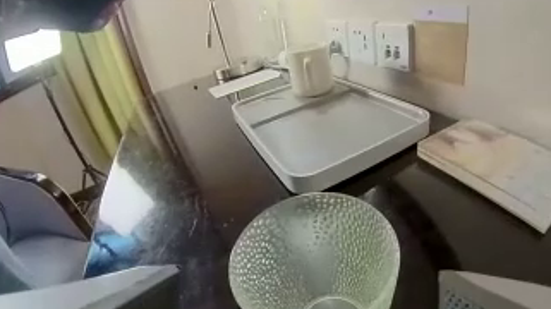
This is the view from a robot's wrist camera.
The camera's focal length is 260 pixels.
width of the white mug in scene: 82 mm
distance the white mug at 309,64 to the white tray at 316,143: 176 mm
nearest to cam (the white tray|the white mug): the white tray
